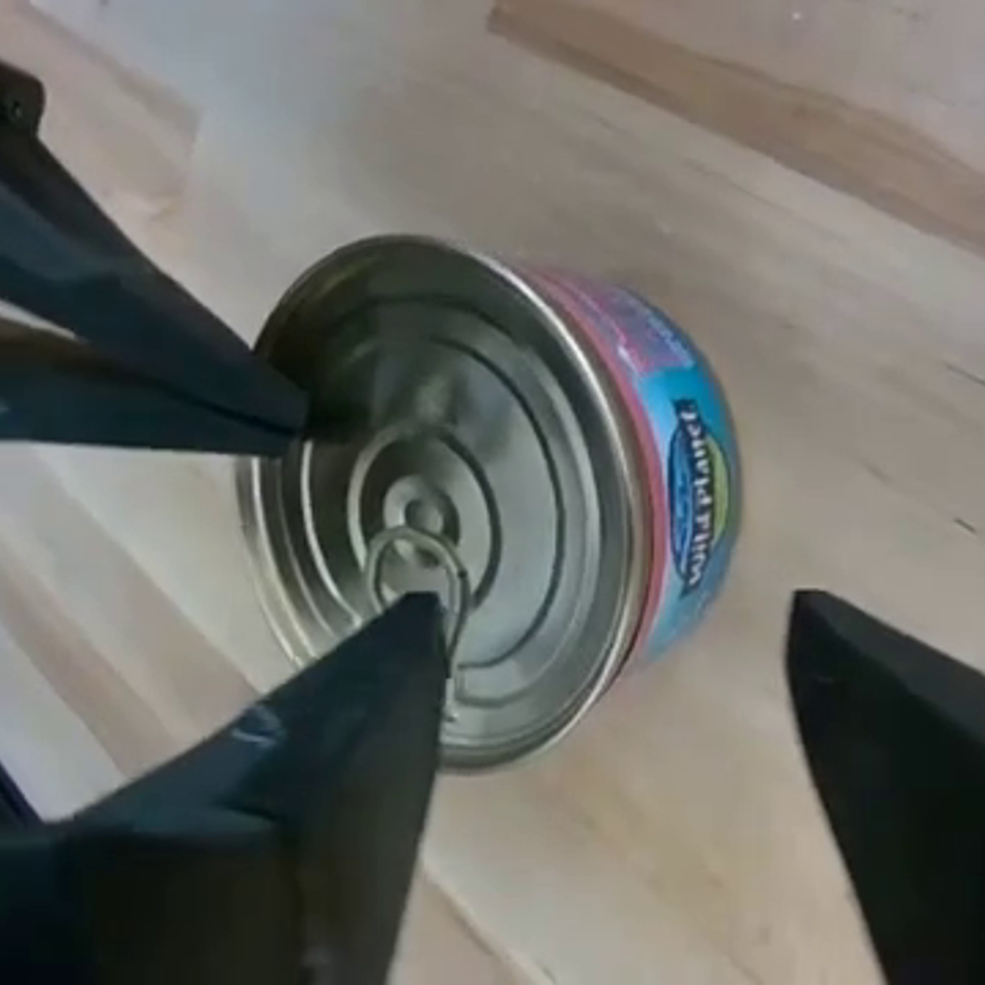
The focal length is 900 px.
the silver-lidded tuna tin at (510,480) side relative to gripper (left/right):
left
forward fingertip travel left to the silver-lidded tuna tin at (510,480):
3.2 cm
